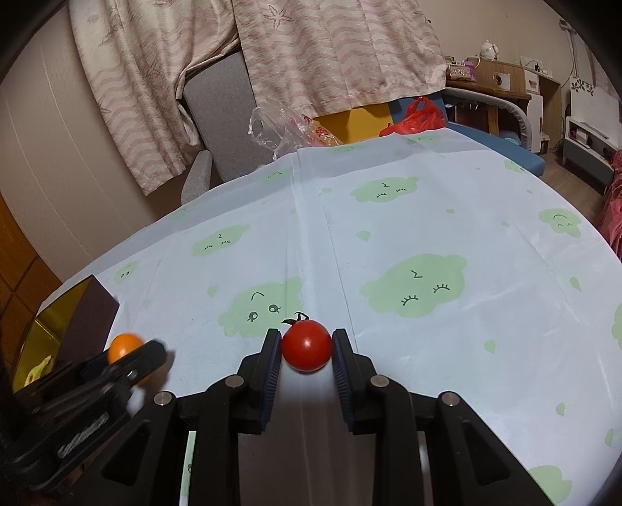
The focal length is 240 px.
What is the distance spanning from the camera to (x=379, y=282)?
0.149 m

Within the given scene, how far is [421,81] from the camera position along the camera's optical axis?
0.739 metres

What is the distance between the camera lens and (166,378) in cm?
14.1

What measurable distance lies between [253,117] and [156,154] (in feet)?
1.765

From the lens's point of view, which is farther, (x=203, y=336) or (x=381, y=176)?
(x=381, y=176)

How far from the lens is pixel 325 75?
24.05 inches

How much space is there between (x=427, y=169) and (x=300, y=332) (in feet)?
0.760

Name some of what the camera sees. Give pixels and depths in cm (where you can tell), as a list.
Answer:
- orange (123, 347): 12.1 cm
- box (81, 318)
- small red tomato (306, 345): 11.1 cm

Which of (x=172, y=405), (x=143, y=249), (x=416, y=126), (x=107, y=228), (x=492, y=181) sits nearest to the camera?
(x=172, y=405)

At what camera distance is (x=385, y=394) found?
0.069m

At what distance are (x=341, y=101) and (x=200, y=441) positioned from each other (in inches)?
35.86

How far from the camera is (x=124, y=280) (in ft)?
0.876

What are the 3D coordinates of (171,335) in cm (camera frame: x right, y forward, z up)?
(-11.0, 17.0, -5.2)

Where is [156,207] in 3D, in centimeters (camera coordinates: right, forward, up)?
(-80.1, 106.8, 34.6)

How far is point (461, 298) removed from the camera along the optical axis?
0.121 meters

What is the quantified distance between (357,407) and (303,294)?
9.8cm

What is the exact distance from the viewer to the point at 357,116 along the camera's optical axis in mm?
799

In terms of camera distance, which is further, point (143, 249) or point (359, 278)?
point (143, 249)
